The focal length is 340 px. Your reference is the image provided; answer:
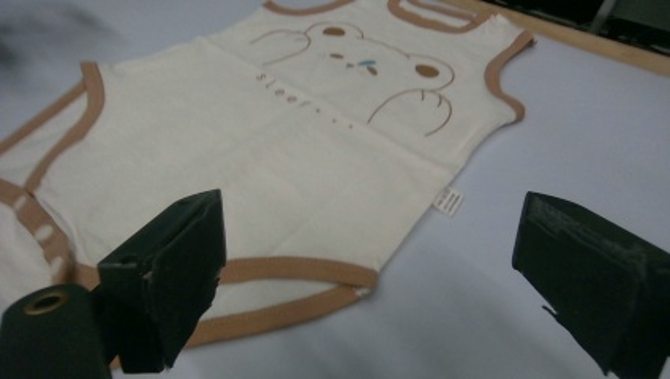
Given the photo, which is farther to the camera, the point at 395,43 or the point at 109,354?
the point at 395,43

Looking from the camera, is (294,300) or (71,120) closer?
(294,300)

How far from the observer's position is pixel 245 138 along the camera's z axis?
0.24 m

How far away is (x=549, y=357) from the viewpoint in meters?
0.14

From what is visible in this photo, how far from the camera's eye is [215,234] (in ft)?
0.28

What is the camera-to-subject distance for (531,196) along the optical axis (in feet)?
0.28

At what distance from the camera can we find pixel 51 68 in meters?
0.30

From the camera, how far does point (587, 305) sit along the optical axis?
0.229ft

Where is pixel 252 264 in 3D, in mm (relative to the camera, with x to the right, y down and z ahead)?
(-41, 38, 172)

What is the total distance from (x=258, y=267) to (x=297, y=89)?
160 millimetres

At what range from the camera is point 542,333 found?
15.2 centimetres

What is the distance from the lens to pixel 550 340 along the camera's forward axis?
15.0cm

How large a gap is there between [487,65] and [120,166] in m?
0.30

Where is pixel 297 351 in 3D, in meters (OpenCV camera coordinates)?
(-0.016, 0.069, 0.146)

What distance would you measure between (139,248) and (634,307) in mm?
90

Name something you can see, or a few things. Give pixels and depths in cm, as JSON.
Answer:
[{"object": "bodysuit", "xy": [302, 150], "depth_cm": 22.7}]

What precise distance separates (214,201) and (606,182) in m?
0.24

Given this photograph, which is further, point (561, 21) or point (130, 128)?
point (561, 21)
